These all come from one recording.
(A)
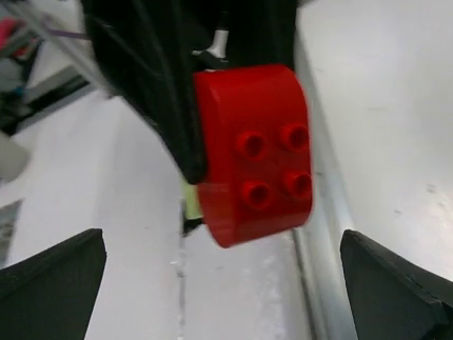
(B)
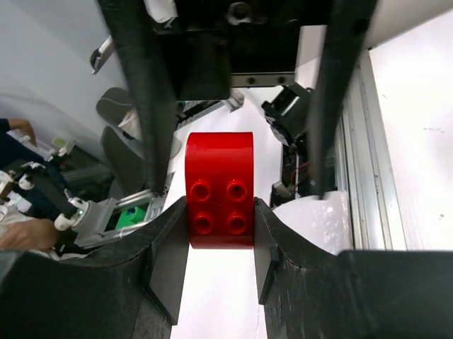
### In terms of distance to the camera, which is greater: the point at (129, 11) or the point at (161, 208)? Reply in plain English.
The point at (161, 208) is the farther one.

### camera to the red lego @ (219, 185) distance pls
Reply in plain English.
Roughly 128 millimetres.

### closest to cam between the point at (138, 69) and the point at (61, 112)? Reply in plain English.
Closer: the point at (138, 69)

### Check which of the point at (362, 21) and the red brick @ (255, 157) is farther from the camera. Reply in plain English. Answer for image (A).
The point at (362, 21) is more distant.

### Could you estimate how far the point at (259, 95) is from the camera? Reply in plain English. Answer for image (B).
It's about 454 millimetres away.

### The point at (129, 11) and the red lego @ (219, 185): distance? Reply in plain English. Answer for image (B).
Estimated: 87 millimetres.

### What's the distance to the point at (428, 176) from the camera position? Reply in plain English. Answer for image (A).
Its depth is about 416 millimetres.

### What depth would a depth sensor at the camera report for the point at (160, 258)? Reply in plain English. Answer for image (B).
About 86 millimetres.

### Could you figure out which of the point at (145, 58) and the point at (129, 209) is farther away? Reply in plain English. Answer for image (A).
The point at (129, 209) is further away.

